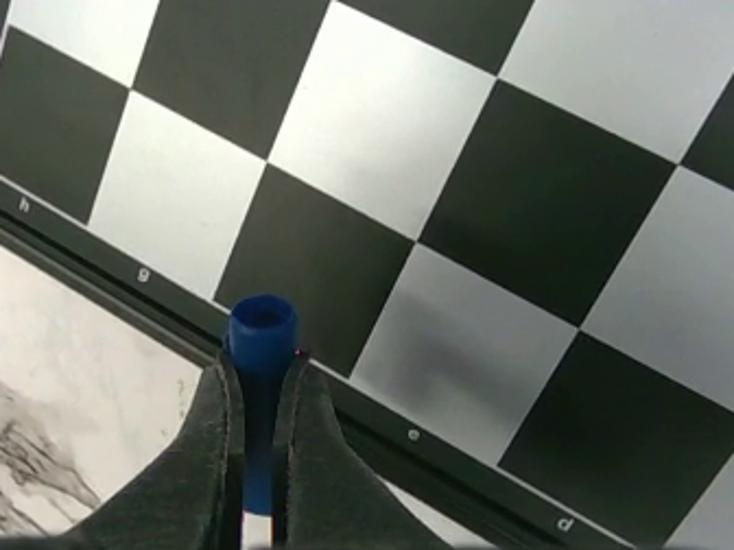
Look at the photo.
pixel column 237, row 529 range from camera - 7.9 centimetres.
pixel column 617, row 230/pixel column 158, row 228 farther from lens - Pixel column 158, row 228.
depth reading for pixel column 298, row 145 - 17.5 centimetres.
real distance pixel column 129, row 164 to pixel column 158, row 228 - 1.5 centimetres.
pixel column 586, row 123 depth estimate - 15.7 centimetres.
sensor-to-pixel column 457, row 335 distance - 17.5 centimetres.
pixel column 129, row 164 camera distance - 18.9 centimetres.
